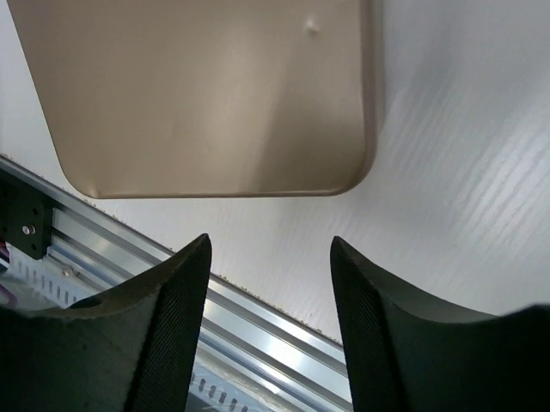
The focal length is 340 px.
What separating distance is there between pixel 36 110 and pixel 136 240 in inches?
5.56

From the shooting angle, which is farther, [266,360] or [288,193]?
[266,360]

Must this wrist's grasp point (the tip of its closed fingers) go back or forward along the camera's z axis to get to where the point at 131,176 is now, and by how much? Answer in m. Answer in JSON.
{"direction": "forward", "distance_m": 0.031}

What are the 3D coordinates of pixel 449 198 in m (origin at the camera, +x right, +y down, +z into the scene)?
(0.097, -0.004, 0.187)

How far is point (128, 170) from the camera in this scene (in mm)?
179

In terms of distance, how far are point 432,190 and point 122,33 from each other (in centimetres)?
17.9

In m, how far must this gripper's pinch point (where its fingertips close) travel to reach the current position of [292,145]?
0.045

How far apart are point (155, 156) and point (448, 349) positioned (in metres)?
0.155

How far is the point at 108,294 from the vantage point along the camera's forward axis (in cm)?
8.5

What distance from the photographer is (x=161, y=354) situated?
8.8 cm

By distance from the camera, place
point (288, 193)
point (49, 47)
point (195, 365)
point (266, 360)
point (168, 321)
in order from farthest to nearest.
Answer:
point (195, 365) → point (266, 360) → point (49, 47) → point (288, 193) → point (168, 321)

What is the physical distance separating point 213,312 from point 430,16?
0.814 feet

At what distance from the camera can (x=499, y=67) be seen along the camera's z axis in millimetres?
162

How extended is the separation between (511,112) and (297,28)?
117 millimetres

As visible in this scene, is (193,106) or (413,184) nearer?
(193,106)

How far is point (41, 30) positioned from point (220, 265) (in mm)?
181

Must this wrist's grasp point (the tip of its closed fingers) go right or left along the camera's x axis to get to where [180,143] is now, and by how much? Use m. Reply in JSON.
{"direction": "left", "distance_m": 0.044}

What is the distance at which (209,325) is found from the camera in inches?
11.09

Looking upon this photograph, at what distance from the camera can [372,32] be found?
177 mm

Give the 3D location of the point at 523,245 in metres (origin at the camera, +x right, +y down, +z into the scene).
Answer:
(0.134, 0.022, 0.180)

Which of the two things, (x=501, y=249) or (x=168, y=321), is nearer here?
(x=168, y=321)

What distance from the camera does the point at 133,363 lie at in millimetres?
71

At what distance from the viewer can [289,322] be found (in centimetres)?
25.1

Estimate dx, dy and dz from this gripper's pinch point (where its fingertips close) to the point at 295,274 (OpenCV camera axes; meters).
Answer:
(0.016, 0.030, 0.088)

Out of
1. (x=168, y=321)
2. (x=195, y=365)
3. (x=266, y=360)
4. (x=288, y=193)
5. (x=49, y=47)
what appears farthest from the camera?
(x=195, y=365)

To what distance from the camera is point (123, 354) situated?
0.215 ft

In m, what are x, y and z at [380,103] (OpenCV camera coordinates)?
(0.058, -0.057, 0.186)
